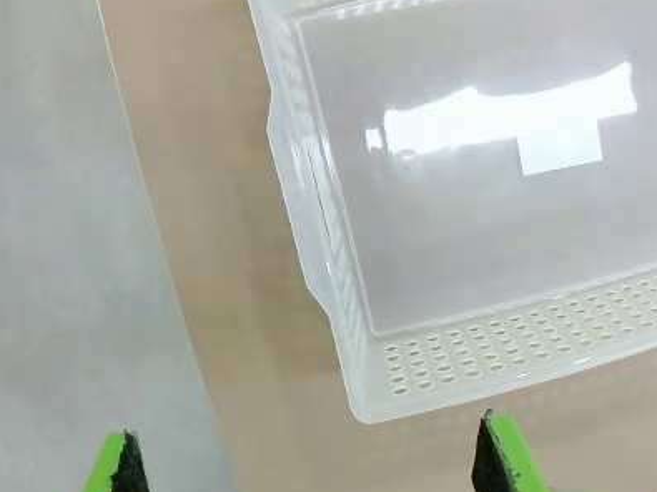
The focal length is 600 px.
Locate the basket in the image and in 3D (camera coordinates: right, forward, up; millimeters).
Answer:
(541, 142), at (120, 321, 58)

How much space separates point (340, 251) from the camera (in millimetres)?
309

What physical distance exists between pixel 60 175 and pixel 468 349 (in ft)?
3.594

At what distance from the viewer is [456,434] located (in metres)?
0.355

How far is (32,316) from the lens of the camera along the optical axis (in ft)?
4.070

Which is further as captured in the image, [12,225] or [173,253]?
[12,225]

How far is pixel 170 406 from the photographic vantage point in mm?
1274

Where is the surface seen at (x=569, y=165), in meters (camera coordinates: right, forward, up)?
(0.137, 0.323, 0.046)

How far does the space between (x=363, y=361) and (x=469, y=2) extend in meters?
0.200

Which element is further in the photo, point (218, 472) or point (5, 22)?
point (218, 472)

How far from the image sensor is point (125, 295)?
122.4 cm

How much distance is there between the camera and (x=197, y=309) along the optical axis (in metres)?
0.343

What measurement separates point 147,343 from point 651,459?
1.081 m

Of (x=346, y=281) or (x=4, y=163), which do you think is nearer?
(x=346, y=281)

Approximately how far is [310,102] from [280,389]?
16.8 centimetres

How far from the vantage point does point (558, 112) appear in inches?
12.49

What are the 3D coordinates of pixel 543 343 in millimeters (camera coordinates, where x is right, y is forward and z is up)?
(109, 291, -49)

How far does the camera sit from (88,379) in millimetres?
1267
